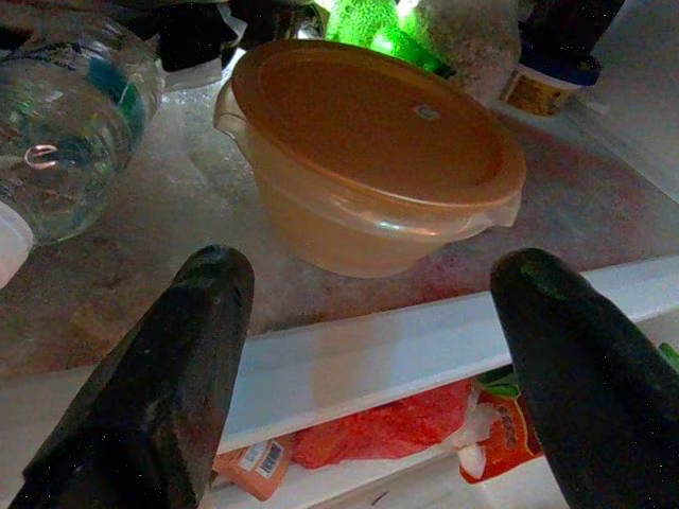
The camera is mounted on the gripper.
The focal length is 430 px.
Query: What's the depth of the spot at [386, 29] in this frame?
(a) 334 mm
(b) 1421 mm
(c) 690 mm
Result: a
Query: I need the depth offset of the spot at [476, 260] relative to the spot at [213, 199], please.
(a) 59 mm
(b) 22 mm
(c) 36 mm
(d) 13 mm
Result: c
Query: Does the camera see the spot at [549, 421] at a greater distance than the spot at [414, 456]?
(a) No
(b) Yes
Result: a
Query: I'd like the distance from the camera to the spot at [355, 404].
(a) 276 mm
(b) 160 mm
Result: b
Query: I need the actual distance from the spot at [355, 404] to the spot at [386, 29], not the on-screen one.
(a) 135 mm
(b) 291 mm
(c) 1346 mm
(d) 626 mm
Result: b
